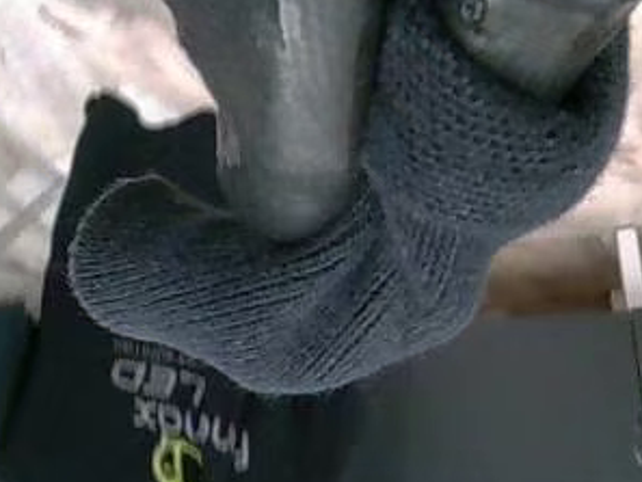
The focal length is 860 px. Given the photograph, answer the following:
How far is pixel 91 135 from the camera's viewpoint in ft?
3.454

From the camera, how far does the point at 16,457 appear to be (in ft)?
2.735

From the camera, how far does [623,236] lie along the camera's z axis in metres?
1.600

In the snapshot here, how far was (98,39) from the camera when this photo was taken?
124.3cm

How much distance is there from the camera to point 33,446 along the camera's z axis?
0.844m

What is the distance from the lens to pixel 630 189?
150.5 centimetres

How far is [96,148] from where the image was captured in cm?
104.4
